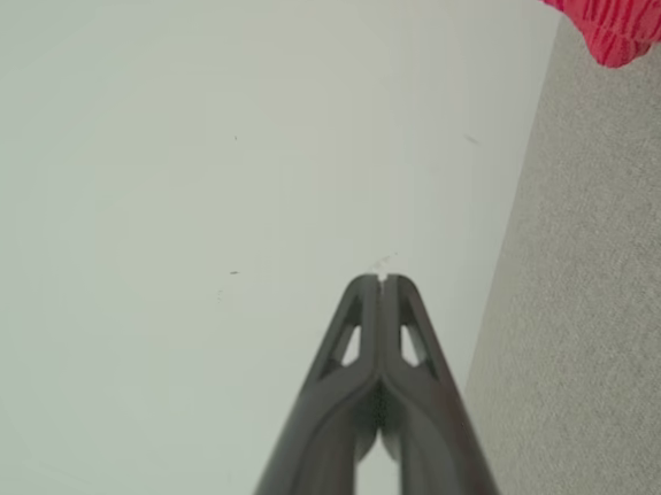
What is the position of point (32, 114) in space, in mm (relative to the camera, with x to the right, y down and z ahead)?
(-223, -101, 442)

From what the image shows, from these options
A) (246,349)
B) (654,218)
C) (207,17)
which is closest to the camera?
(654,218)

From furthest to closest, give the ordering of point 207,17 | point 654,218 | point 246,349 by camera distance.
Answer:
point 246,349, point 207,17, point 654,218

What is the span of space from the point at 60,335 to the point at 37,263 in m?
0.071

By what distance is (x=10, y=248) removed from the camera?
49.2 centimetres

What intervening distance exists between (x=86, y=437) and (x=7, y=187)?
0.255 m

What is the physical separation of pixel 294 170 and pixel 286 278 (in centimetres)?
9.4

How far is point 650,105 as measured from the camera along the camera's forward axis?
0.224 meters

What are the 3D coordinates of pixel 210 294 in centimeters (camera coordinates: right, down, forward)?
(-10.0, 4.0, 49.8)

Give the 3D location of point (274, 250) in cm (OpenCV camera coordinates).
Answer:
(-4.6, 0.3, 47.6)

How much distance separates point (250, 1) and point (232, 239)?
7.28 inches

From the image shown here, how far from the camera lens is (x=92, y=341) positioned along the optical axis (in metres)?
0.526

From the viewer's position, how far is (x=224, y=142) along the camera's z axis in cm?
44.1

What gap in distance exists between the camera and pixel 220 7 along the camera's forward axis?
40.1 centimetres

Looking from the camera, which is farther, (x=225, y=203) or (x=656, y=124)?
(x=225, y=203)

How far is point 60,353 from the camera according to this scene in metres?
0.535

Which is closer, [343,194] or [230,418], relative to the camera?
[343,194]

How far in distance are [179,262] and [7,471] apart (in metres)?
0.322

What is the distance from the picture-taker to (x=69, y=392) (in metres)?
0.554

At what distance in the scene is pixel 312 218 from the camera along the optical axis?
463 mm

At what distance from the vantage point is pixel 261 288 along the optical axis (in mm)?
492

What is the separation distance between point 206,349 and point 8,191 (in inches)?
8.07
